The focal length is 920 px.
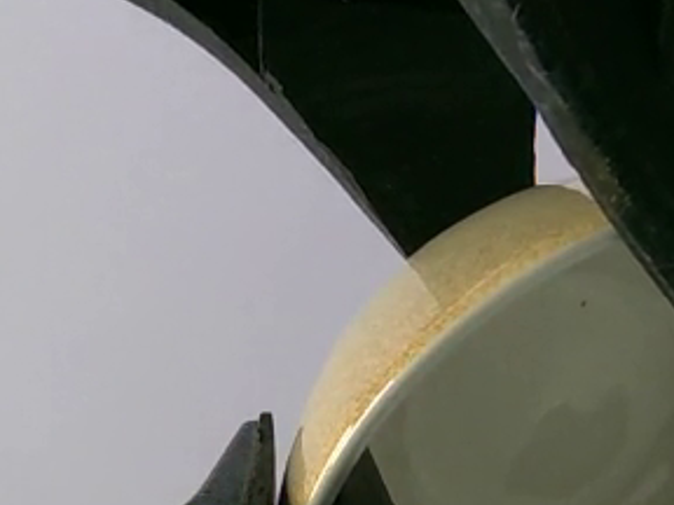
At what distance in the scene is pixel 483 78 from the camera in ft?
0.561

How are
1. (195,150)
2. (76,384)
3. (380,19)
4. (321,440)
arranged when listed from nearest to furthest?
(321,440) < (380,19) < (76,384) < (195,150)

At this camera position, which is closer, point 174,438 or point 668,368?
point 668,368

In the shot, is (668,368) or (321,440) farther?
(668,368)

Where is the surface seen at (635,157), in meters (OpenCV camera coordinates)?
(0.029, -0.009, 0.088)

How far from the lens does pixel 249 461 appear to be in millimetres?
122

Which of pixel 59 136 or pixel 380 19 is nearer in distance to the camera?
pixel 380 19

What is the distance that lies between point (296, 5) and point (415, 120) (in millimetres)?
29

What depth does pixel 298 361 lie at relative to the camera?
638mm

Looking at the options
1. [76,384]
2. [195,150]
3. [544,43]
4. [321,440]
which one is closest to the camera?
[544,43]

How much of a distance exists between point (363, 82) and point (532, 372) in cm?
6.2

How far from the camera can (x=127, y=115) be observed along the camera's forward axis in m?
0.636

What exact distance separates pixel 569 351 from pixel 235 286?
47.9cm

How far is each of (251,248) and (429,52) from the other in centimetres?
48.4

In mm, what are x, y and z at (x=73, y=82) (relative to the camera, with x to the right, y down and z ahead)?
(-177, -113, 629)

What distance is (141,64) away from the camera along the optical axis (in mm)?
642

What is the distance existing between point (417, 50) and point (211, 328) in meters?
0.479

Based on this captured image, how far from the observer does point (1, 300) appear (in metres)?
0.589

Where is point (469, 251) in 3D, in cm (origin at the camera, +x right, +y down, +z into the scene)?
(1.8, 0.0, 12.8)

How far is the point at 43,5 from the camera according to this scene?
0.627 meters

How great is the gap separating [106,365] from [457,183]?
0.475m

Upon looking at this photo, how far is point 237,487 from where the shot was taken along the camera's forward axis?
110 millimetres

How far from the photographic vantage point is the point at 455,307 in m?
0.111
